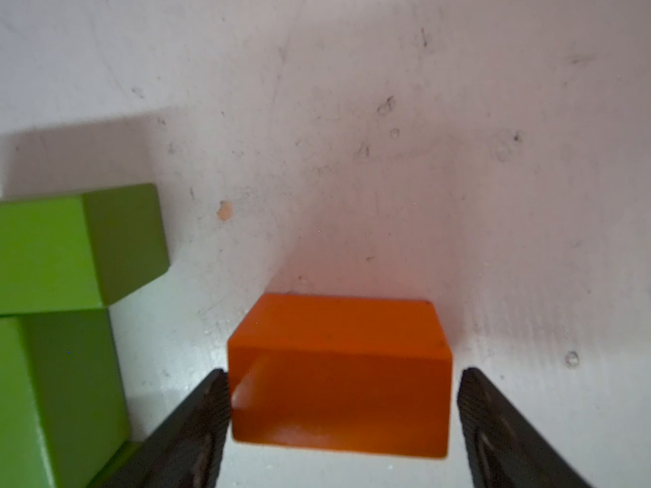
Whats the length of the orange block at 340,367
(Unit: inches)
Approx. 2.3 in
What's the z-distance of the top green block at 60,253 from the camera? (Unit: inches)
Approx. 3.4 in
